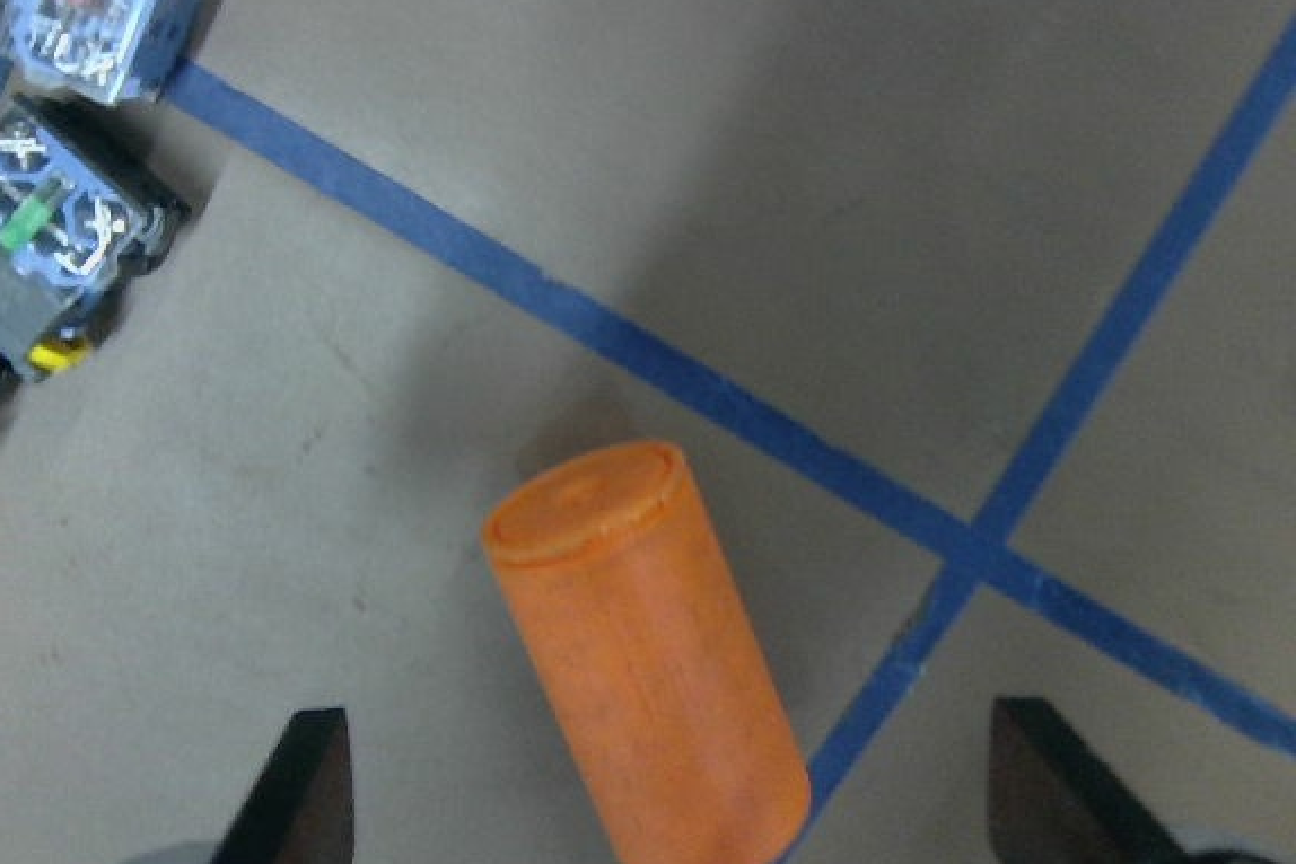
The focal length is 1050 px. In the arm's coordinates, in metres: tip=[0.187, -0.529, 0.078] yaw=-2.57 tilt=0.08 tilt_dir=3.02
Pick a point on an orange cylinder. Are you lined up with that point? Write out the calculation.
Orange cylinder: at (606, 556)
Where the gripper would land: (631, 611)
Offset right in the image: about -0.005 m
Offset up in the image: about 0.011 m
Image right, in the arm's axes = (cos(yaw), sin(yaw)) = (cos(-2.57), sin(-2.57)) = (-0.841, -0.541)
Image up, in the arm's axes = (-sin(yaw), cos(yaw)) = (0.541, -0.841)
Move = offset right * image right + offset up * image up = -0.005 * (-0.841, -0.541) + 0.011 * (0.541, -0.841) = (0.010, -0.007) m
Target = tip + move = (0.187, -0.529) + (0.010, -0.007) = (0.197, -0.536) m
Length of the move = sqrt(0.010^2 + (-0.007)^2) = 0.012 m
Lined up (within 0.02 m)? 0.012 < 0.02, so yes
